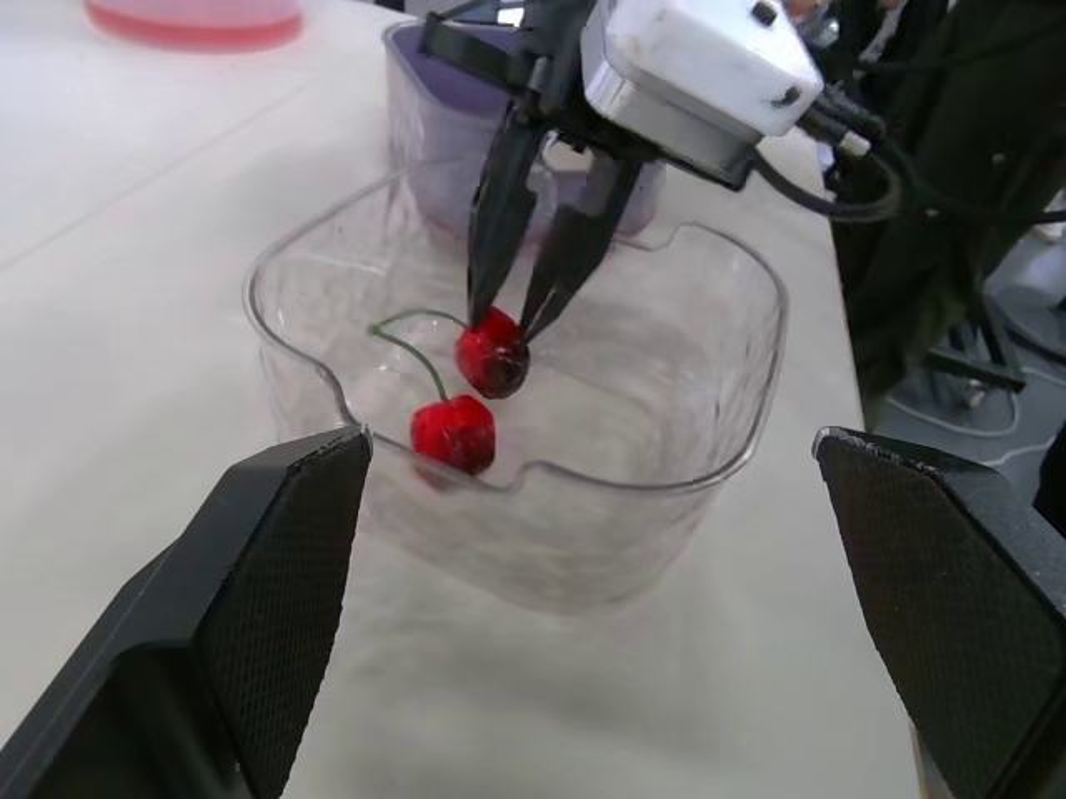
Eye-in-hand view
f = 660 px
Jaw opening for the red cherry at (490, 350)?
around 3.1 cm
